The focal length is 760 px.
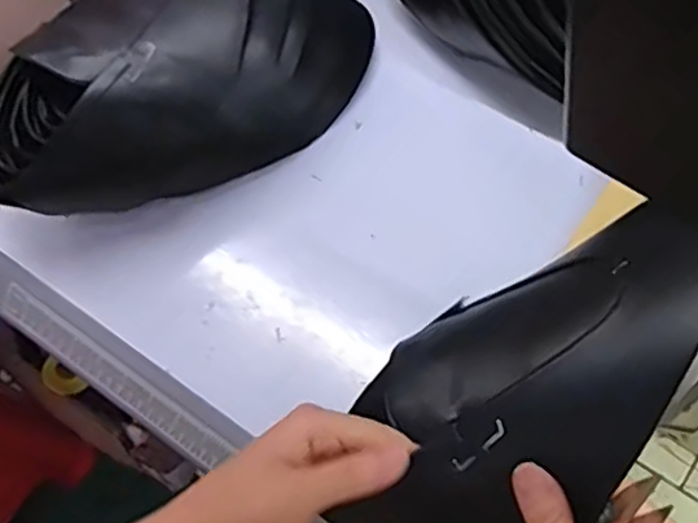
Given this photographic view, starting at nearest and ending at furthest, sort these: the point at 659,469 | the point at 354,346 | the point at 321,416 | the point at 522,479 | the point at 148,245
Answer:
the point at 522,479 → the point at 321,416 → the point at 659,469 → the point at 354,346 → the point at 148,245

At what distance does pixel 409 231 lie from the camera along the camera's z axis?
55.8 centimetres

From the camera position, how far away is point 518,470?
310mm

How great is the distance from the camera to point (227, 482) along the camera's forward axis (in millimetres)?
343

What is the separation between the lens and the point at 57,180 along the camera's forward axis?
0.543 m

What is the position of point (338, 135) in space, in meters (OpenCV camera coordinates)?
(-0.004, -0.097, 0.609)

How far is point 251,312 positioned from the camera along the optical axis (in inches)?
21.45

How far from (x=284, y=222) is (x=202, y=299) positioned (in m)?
0.082

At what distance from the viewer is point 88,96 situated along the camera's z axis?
0.528m

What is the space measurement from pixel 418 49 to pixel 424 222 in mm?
169

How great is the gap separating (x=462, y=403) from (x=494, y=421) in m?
0.021

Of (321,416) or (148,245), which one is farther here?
(148,245)

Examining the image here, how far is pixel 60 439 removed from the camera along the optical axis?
1.411 meters

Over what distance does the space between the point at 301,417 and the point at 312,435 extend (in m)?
0.011

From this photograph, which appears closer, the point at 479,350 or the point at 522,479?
the point at 522,479

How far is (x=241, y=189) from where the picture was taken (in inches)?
23.59

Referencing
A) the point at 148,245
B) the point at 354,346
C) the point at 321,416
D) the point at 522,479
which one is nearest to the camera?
the point at 522,479

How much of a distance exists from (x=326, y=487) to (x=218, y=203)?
313 mm

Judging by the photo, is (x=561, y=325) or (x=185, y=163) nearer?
(x=561, y=325)

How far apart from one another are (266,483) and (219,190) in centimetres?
31.2

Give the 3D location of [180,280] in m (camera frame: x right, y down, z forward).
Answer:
(-0.117, 0.015, 0.572)

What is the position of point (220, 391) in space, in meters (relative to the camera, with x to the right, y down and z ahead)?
(-0.081, 0.087, 0.512)

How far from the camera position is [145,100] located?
1.774 ft
